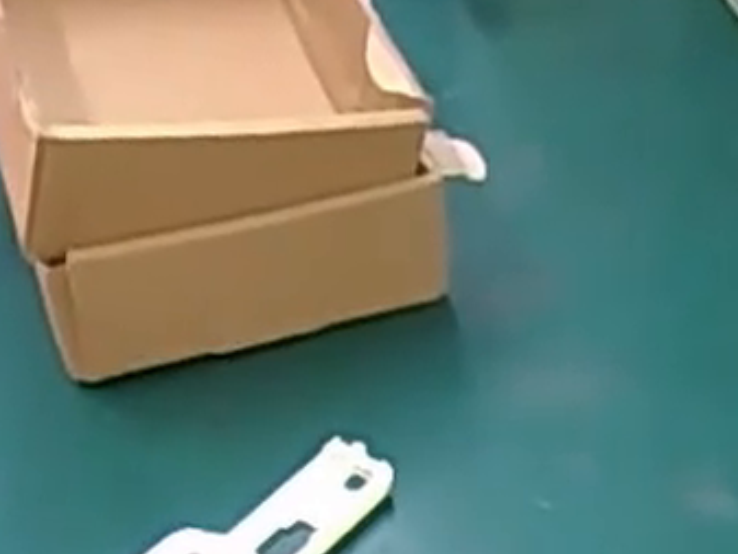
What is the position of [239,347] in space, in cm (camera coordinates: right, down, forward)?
(-4.3, 2.3, 56.6)

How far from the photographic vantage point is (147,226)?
527mm

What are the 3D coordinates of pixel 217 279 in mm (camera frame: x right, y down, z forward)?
(-49, 1, 548)

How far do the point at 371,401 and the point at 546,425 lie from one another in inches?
2.23

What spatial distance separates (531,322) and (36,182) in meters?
0.175

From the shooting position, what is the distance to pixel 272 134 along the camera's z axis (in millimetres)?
519

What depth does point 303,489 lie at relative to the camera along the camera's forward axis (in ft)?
1.664

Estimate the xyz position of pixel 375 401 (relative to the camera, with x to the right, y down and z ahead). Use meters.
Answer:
(0.002, 0.040, 0.538)

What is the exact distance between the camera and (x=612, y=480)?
1.687 feet

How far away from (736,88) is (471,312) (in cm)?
16.9

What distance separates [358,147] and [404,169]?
0.88 inches

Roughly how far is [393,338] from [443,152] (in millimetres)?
67

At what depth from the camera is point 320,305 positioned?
1.865 ft

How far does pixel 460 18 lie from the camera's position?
0.770 metres

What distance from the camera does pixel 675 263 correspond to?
594 mm

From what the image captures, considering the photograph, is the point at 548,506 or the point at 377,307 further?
the point at 377,307

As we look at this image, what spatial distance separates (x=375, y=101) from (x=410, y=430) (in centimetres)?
10.6

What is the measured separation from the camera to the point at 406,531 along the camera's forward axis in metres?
0.507

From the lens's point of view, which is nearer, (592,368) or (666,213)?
(592,368)

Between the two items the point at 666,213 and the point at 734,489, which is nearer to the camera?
the point at 734,489

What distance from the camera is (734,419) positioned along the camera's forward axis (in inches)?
20.88
